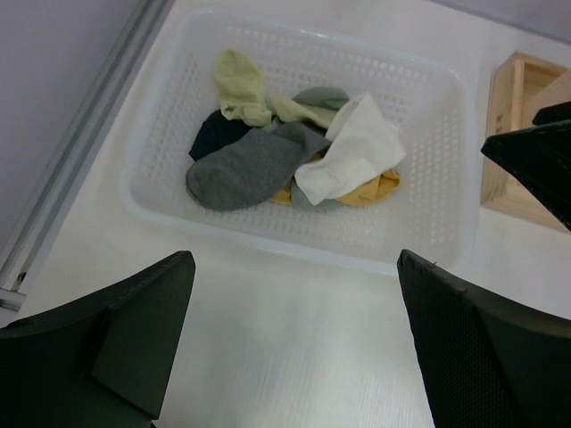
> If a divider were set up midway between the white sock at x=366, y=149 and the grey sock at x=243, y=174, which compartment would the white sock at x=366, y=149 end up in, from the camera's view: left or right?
right
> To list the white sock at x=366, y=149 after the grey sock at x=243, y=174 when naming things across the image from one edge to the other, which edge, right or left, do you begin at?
left
